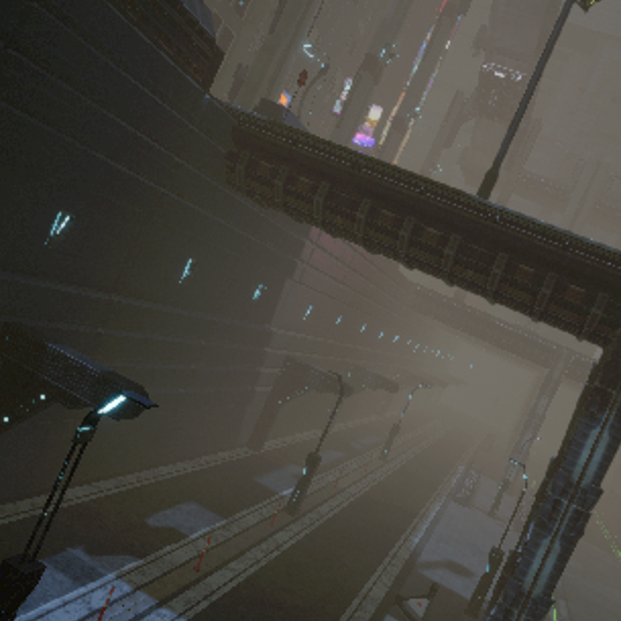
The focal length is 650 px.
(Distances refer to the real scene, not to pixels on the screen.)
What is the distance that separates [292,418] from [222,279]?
16.2 metres

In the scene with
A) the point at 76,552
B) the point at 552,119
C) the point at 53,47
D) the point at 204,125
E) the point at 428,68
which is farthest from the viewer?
the point at 552,119

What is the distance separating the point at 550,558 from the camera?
52.3ft

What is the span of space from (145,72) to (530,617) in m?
16.1

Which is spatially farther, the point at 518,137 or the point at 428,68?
the point at 518,137

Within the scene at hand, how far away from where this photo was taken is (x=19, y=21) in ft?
39.7

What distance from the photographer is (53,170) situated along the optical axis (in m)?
14.1

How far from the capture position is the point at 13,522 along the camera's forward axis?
16.8 meters

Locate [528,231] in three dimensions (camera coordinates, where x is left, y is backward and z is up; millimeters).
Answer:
(-5910, -17178, 2153)

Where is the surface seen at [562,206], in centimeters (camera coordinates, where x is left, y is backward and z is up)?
(-2559, -6397, 1052)

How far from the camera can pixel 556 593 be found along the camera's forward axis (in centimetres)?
3118

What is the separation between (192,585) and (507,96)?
158 ft

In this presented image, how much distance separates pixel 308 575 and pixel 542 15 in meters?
44.5

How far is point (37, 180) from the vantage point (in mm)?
14087

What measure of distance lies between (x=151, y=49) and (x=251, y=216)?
819cm

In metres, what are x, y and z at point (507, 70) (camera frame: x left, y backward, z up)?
(-16.53, -52.90, 20.03)

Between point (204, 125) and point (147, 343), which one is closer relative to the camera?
point (204, 125)

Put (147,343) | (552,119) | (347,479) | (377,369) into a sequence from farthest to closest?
(552,119) > (377,369) > (347,479) > (147,343)

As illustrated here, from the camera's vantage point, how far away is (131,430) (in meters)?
21.9

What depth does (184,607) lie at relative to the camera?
52.9 ft

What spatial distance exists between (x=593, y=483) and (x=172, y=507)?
12945mm

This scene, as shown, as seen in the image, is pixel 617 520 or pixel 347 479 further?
pixel 617 520

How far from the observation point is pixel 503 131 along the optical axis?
59.4 metres
